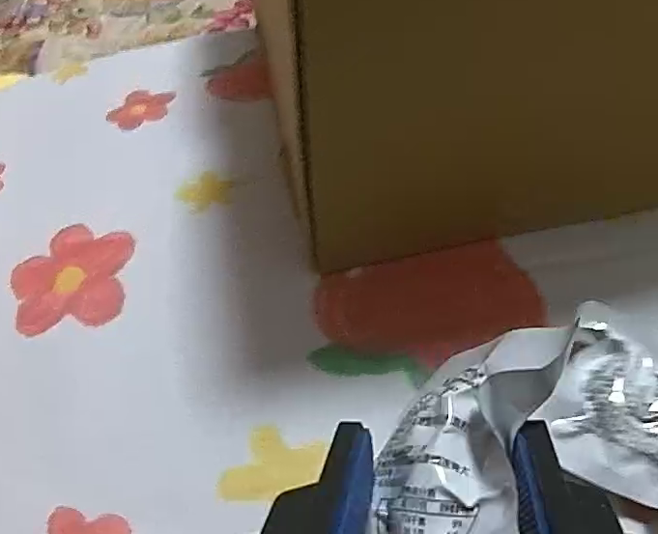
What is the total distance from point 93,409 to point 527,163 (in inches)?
6.33

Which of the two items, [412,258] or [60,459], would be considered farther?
[412,258]

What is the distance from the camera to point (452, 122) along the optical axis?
16.4cm

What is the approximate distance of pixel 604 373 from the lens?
6.07 inches

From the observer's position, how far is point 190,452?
16.5 cm

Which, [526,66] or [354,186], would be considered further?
[354,186]

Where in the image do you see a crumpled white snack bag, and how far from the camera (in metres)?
[442, 516], 0.094 metres

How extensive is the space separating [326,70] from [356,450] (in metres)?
0.091

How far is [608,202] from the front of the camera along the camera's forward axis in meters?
0.210

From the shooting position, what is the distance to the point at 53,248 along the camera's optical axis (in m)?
0.224

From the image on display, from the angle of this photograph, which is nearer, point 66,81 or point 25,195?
point 25,195

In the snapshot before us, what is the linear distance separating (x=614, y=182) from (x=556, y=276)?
43mm

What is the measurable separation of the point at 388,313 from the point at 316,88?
8.0cm

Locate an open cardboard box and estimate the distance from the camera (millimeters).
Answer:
(548, 81), 157 millimeters

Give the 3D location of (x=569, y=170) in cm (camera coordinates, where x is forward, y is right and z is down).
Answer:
(19.0, 8.1, -3.4)

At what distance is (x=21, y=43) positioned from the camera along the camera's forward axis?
3.001 ft

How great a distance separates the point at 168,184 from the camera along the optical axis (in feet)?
0.799

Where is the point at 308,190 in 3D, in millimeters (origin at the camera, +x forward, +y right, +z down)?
(177, -6, -23)

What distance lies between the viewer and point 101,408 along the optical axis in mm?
176
